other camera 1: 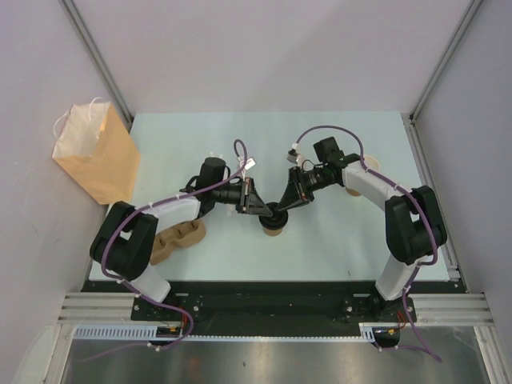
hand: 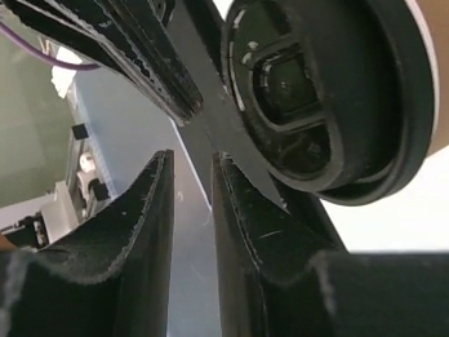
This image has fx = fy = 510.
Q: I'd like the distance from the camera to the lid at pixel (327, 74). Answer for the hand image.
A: Approx. 5 inches
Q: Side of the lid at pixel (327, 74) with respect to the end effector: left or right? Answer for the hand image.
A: Right
